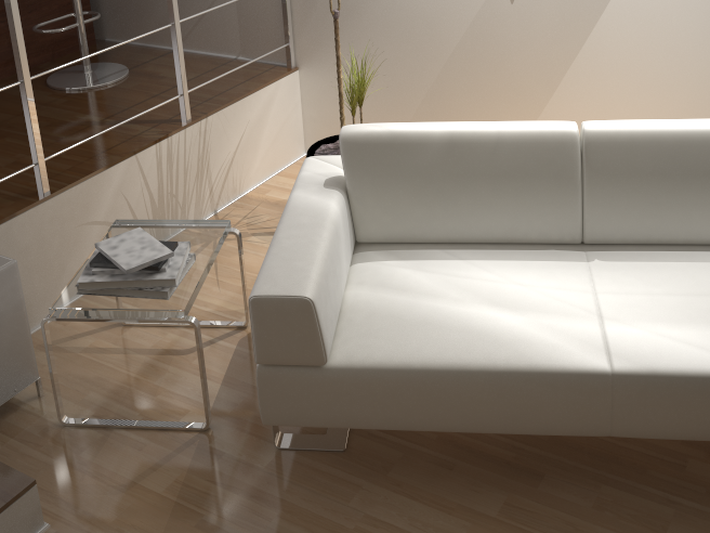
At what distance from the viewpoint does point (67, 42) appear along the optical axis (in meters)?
4.79

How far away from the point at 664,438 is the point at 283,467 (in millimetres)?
1003

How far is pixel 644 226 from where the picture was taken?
286 cm

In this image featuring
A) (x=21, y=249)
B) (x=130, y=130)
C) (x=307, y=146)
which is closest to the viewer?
(x=21, y=249)

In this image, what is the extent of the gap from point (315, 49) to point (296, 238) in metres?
1.90

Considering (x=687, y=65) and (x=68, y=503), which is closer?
(x=68, y=503)

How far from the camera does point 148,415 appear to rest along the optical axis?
2979 millimetres

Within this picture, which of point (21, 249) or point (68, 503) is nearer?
point (68, 503)

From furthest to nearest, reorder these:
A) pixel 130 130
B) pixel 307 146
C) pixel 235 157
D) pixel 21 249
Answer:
1. pixel 307 146
2. pixel 235 157
3. pixel 130 130
4. pixel 21 249

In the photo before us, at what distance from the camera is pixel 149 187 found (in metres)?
3.74

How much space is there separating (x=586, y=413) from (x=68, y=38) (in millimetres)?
3464

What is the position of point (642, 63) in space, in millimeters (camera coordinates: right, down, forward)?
(1093, -760, 3543)

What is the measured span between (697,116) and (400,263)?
1432 millimetres

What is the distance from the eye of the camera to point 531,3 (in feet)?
12.0

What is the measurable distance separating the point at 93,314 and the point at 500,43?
2.00 metres

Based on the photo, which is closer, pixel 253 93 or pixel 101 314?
pixel 101 314

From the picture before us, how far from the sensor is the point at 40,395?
3.08m

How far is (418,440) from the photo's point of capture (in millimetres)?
2822

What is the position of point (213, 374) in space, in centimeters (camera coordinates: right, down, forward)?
(-45, 33, 314)

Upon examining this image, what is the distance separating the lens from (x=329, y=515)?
2599 millimetres

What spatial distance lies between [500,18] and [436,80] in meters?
0.43

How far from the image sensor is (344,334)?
2592 millimetres

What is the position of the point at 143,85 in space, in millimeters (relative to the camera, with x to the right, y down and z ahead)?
(-982, -827, 4309)
